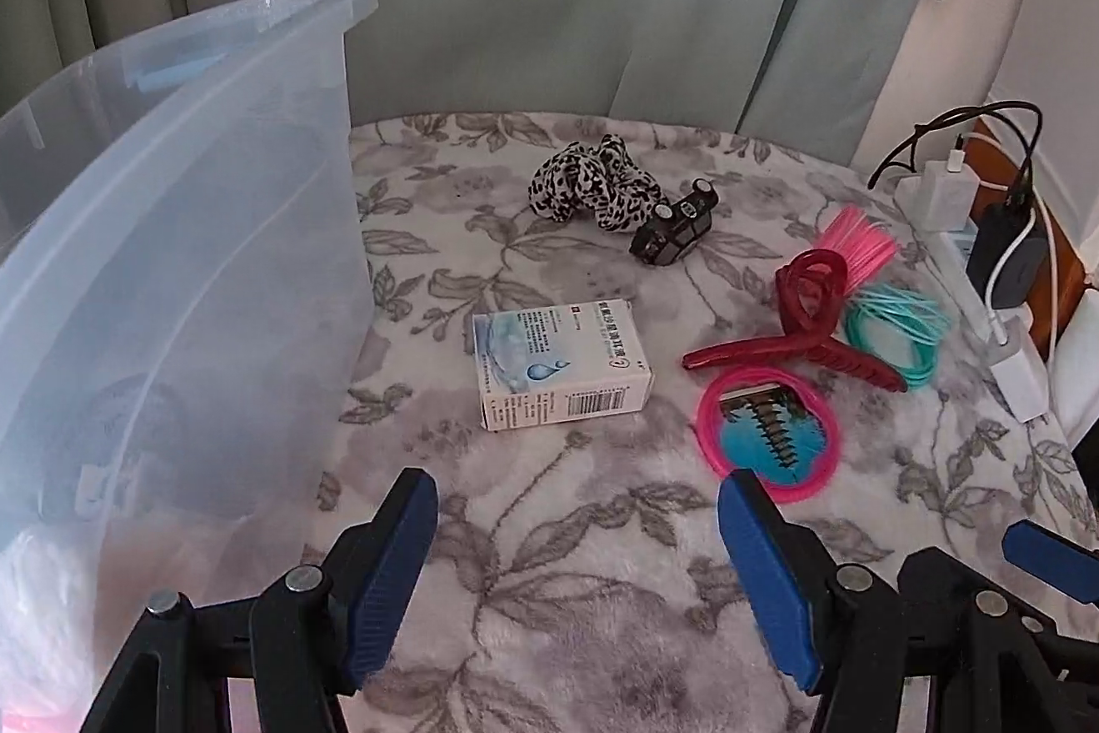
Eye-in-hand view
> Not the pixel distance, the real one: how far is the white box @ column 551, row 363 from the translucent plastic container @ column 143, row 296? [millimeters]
156 millimeters
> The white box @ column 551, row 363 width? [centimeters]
7.0 centimeters
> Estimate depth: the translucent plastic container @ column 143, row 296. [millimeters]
75 millimeters
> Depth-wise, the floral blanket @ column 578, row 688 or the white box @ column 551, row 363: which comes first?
the floral blanket
